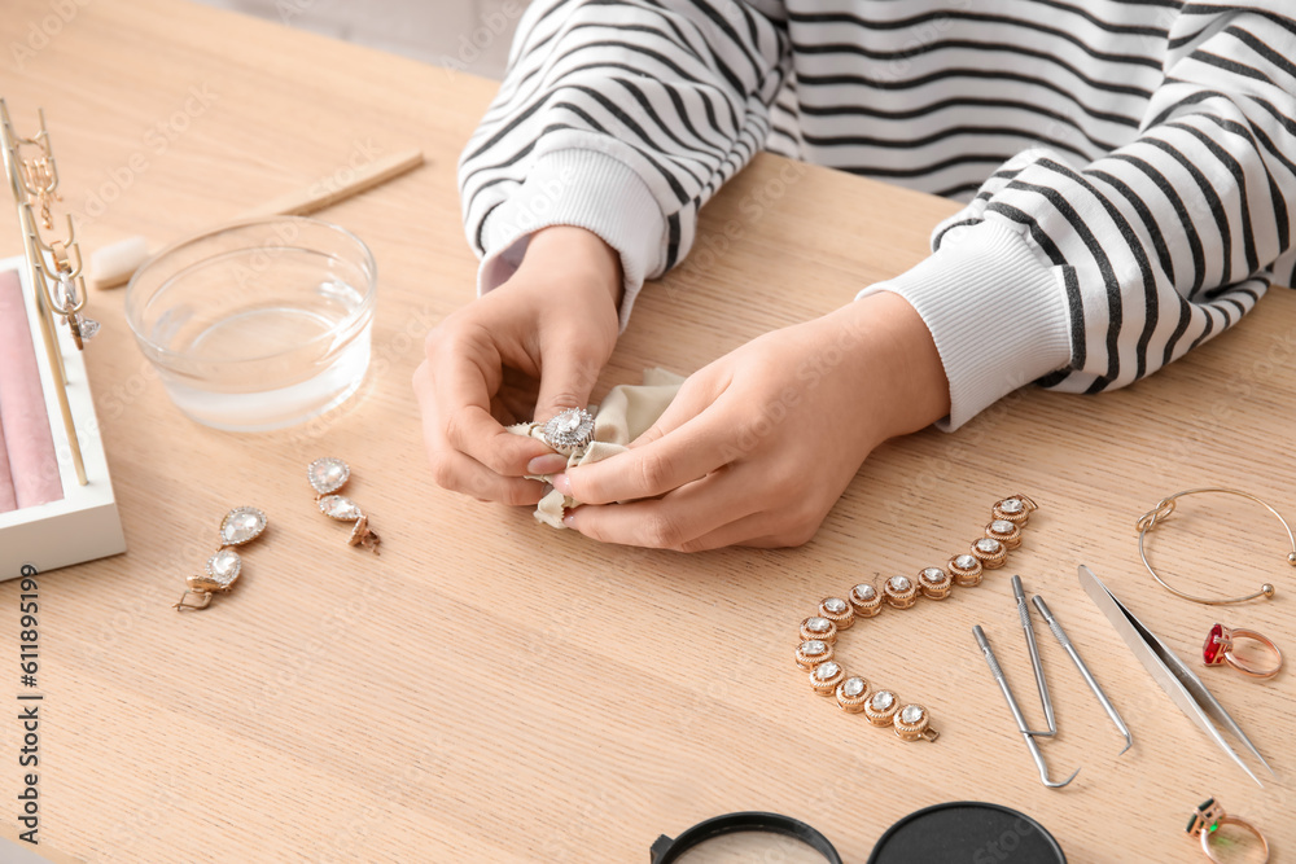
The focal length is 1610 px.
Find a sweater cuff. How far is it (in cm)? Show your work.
Pixel: (988, 314)
Edges: (967, 228), (1006, 394)
Size in pixels = sqrt((1006 - 967)^2 + (394 - 228)^2) = 171 px
Real size ≈ 7.6 cm
Depth = focal length * real size / size in pixels = 1610 * 7.6 / 171 = 71.6 cm
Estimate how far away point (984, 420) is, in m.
0.733
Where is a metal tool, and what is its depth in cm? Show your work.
Pixel: (1170, 671)
Edges: (1080, 565), (1274, 775)
Size in pixels = sqrt((1274 - 1080)^2 + (775 - 565)^2) = 286 px
Real size ≈ 11.0 cm
Depth = focal length * real size / size in pixels = 1610 * 11.0 / 286 = 61.9 cm
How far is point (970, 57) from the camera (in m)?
0.894
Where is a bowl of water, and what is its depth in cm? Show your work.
Pixel: (258, 320)
Edges: (136, 338), (375, 302)
Size in pixels = sqrt((375 - 136)^2 + (338 - 302)^2) = 242 px
Real size ≈ 11.5 cm
Depth = focal length * real size / size in pixels = 1610 * 11.5 / 242 = 76.5 cm
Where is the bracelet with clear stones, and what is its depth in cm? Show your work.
Pixel: (902, 599)
Edges: (827, 694), (1027, 498)
Size in pixels = sqrt((1027 - 827)^2 + (694 - 498)^2) = 280 px
Real size ≈ 11.3 cm
Depth = focal length * real size / size in pixels = 1610 * 11.3 / 280 = 65.0 cm
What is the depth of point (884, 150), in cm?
95.3
